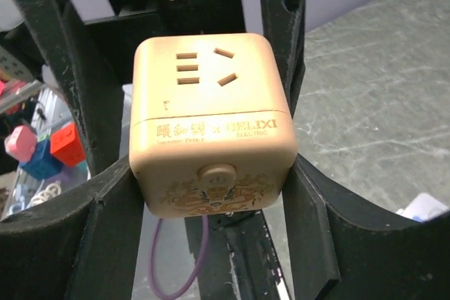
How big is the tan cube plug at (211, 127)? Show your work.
Physical size ≈ 7.3 cm
Opposite edges: (207, 35), (216, 214)
Size in pixels = √((216 - 207)² + (214 - 35)²) = 179 px
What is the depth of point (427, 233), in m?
0.042
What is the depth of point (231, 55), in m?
0.129
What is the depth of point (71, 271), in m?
0.075
